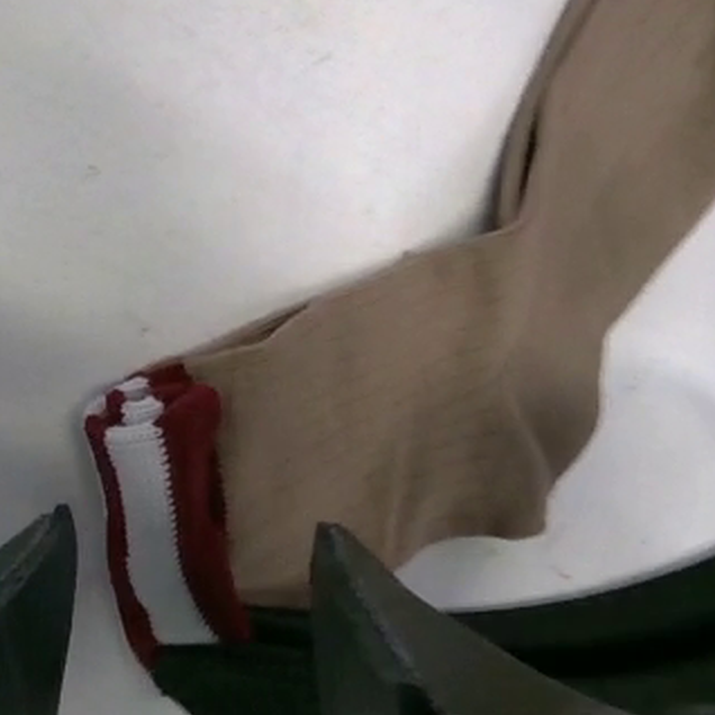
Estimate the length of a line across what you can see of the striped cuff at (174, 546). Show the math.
Real span ≈ 5.8 cm
Endpoints: (146, 374), (190, 642)
Span in the image = √((190 - 146)² + (642 - 374)²) = 272 px
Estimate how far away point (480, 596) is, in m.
0.274
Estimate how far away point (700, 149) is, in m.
0.278
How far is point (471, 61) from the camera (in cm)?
21.6
